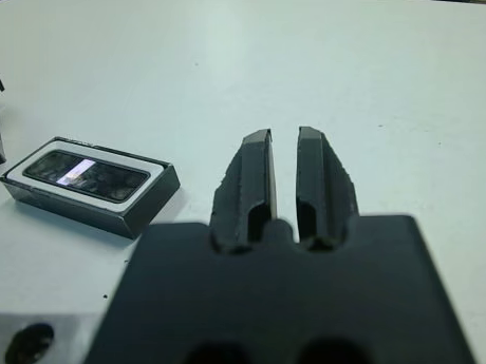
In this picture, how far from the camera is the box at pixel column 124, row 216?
179 mm
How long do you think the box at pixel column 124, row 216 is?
108 mm
